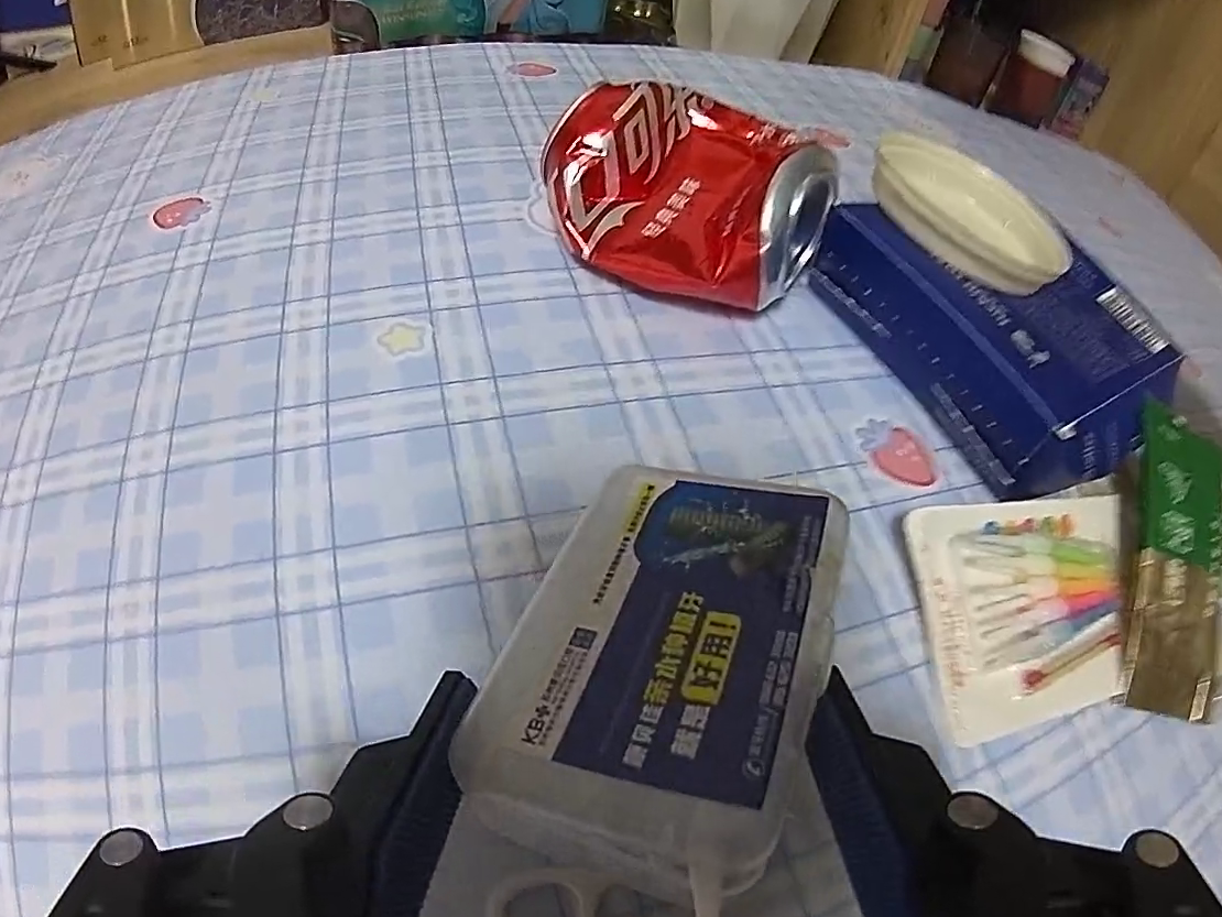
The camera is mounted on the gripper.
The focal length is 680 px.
(1) From where this photo was taken, how far away is the crushed red cola can?
Solution: 22.5 cm.
(2) From where this photo was taken, how far away is the blue carton at (x=1040, y=381)?
Solution: 18.3 cm.
(3) From where this photo was taken, how far away is the green label at (x=1181, y=466)?
Solution: 19.0 cm.
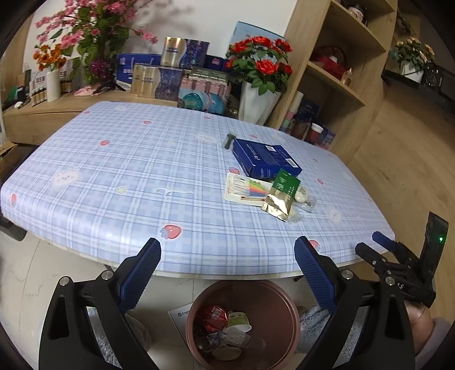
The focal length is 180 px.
(4) From where this photo was taken, how far away is the blue box at (x=261, y=161)?
Solution: 37.9 cm.
(5) From where this photo was taken, how far away is the crushed red can?
Solution: 44.2 cm.
(6) From where this photo was taken, how far away is the green packet?
Solution: 33.4 cm.
